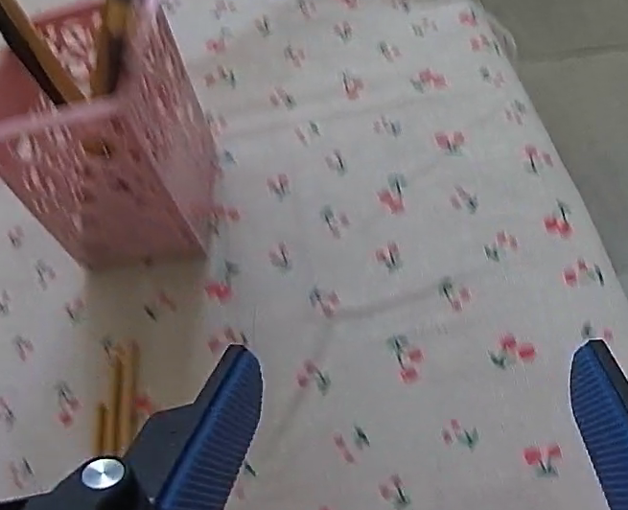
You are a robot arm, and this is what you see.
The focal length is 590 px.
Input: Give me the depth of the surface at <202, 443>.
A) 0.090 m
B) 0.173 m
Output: A
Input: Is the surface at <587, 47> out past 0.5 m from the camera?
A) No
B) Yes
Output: B
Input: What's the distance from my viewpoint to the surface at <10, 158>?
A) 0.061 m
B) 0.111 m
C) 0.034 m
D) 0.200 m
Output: D
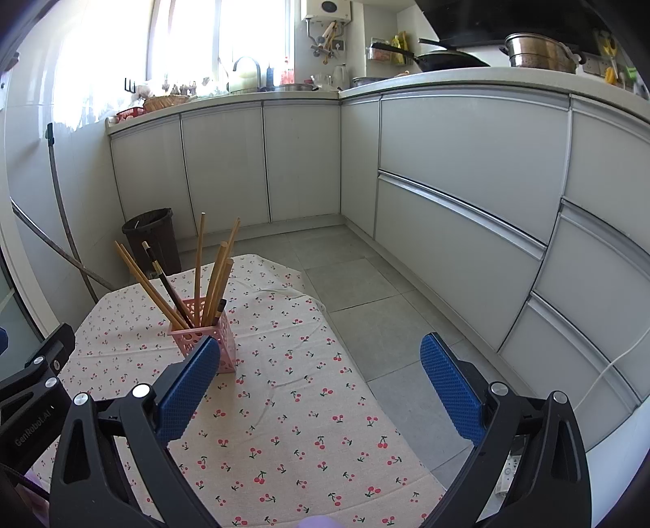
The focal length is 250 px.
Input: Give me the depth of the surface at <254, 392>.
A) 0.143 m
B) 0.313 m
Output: B
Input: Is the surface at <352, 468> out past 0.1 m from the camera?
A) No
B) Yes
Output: B
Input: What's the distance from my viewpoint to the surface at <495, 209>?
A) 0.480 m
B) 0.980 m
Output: A
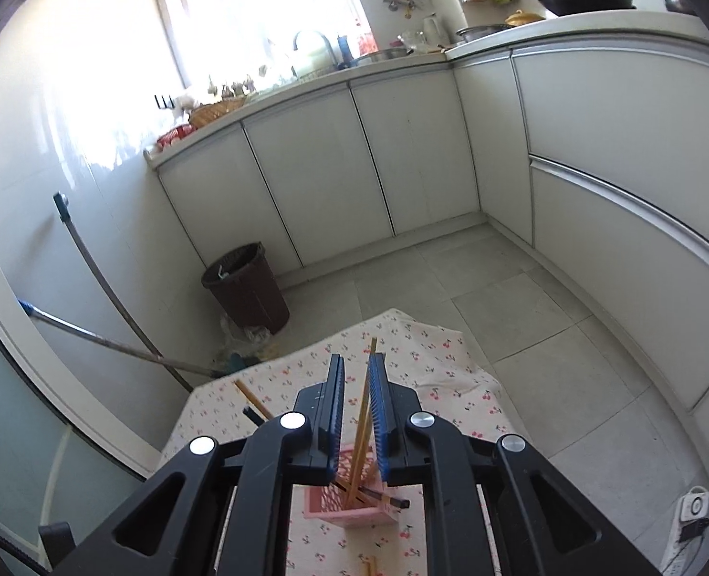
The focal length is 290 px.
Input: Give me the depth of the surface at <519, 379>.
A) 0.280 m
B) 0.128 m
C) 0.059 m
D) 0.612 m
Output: D
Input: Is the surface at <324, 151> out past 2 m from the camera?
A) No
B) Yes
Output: A
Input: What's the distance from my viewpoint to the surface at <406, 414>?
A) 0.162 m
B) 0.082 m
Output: B
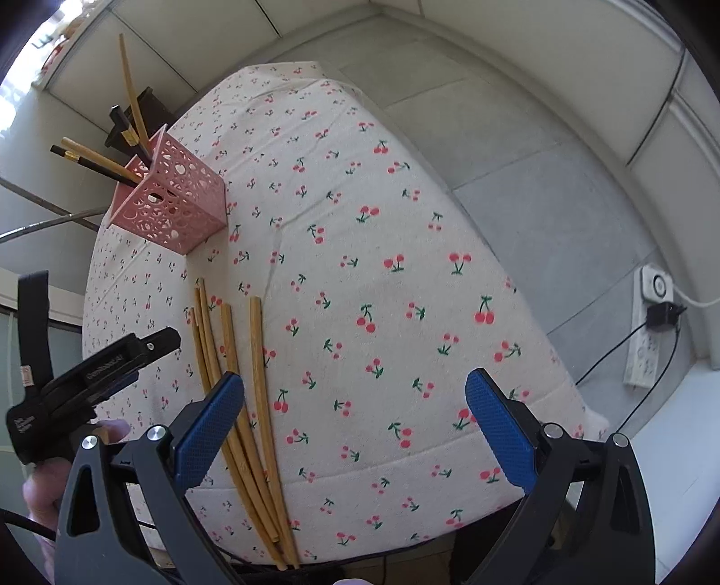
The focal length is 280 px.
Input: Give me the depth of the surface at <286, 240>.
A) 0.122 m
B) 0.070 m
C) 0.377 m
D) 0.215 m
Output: D
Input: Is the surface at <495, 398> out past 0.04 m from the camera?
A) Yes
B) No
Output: A
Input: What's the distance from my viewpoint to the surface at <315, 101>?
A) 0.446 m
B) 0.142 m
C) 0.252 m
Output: C
